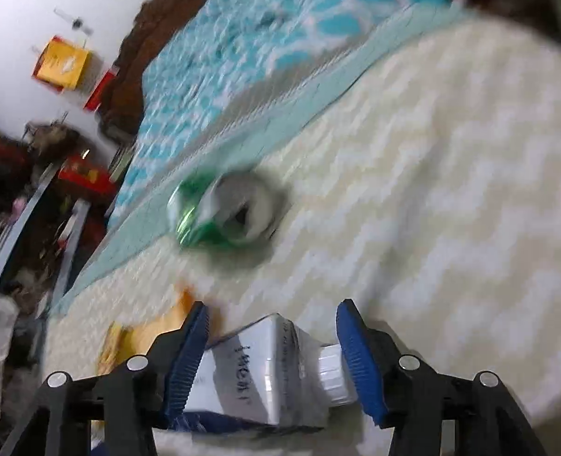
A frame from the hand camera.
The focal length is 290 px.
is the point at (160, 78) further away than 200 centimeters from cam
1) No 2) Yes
1)
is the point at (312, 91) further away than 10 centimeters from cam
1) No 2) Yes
2)
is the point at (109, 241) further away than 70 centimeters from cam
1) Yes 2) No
2)
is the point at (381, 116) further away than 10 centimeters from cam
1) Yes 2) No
1)
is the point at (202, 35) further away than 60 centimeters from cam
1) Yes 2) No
1)
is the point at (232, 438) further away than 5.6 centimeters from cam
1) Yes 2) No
1)
